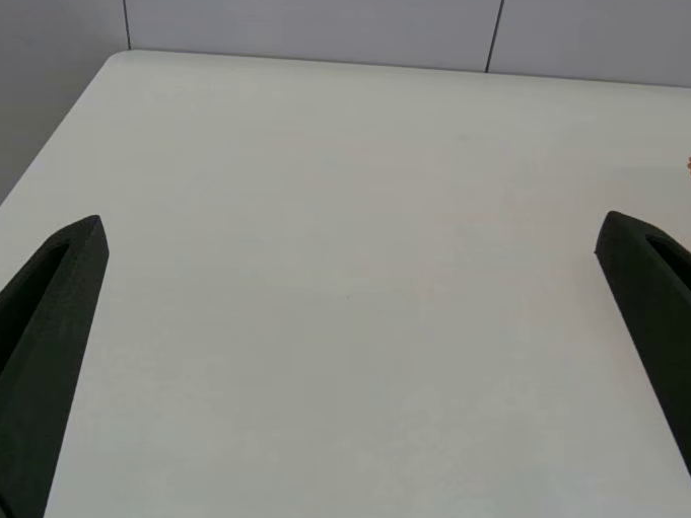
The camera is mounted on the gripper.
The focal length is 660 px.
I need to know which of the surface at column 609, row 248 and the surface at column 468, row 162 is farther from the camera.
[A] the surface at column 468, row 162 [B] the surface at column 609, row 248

[A]

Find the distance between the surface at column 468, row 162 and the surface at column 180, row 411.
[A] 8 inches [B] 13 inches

[B]

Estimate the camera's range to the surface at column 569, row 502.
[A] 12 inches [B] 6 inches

[A]

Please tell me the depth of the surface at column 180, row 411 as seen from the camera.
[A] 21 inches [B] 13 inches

[B]

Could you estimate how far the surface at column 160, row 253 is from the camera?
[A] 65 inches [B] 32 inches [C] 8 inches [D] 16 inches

[D]

